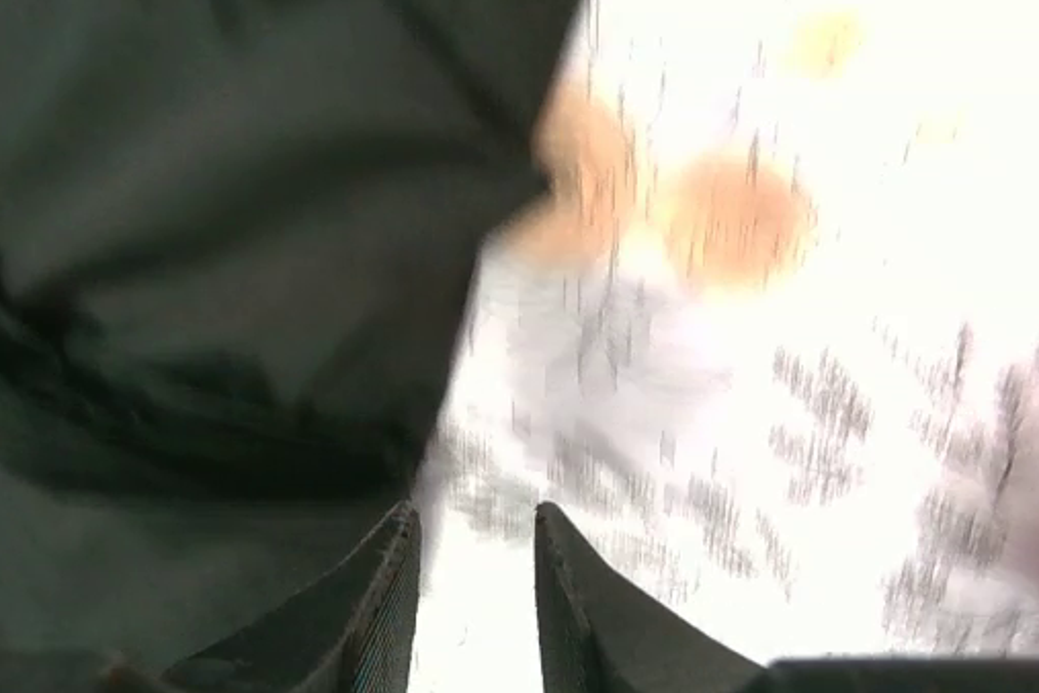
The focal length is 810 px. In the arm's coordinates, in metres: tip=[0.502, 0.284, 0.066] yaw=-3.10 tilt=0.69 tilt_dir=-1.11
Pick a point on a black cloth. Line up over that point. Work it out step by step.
Black cloth: pixel (175, 175)
Spot straight below the gripper: (539, 450)
Offset right in the picture ≈ -0.085 m
Offset up in the picture ≈ 0.064 m
Picture right, in the arm's axes = (cos(yaw), sin(yaw)) = (cos(-3.10), sin(-3.10)) = (-0.999, -0.042)
Picture up, in the arm's axes = (-sin(yaw), cos(yaw)) = (0.042, -0.999)
Move = offset right * picture right + offset up * picture up = -0.085 * (-0.999, -0.042) + 0.064 * (0.042, -0.999) = (0.088, -0.060) m
New position = tip + move = (0.502, 0.284) + (0.088, -0.060) = (0.590, 0.224) m
Distance to move = sqrt(0.088^2 + (-0.060)^2) = 0.107 m
Lined up before moving (within 0.02 m)? 0.107 >= 0.02, so no
